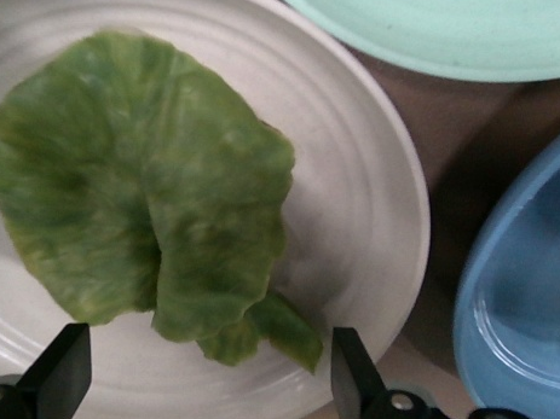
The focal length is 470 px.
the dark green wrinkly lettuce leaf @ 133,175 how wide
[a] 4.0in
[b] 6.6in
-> [a] 4.0in
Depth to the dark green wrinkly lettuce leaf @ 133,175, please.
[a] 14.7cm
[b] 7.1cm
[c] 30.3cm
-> [a] 14.7cm
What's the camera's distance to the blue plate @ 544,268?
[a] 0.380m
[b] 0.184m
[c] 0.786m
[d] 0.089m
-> [b] 0.184m
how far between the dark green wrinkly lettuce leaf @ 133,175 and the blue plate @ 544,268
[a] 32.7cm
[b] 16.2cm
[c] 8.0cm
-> [b] 16.2cm
